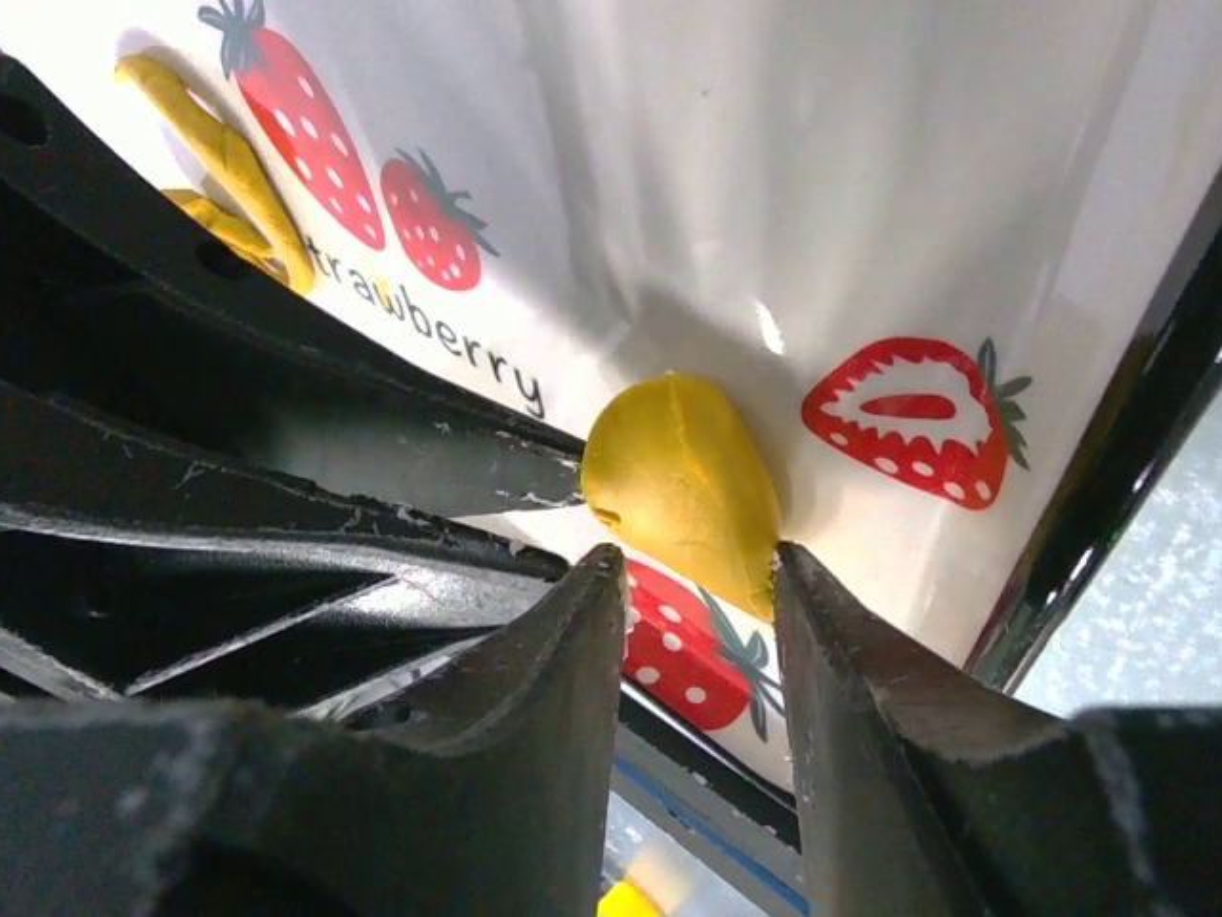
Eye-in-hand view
In reality, the yellow dough seen at (680,497) is 3.9 cm wide.
Between the strawberry-print tray seen at (839,201) and the yellow dough seen at (680,497), the distance is 5.8 cm.
Relative to the camera, the yellow dough seen at (680,497) sits at a depth of 14.4 cm.
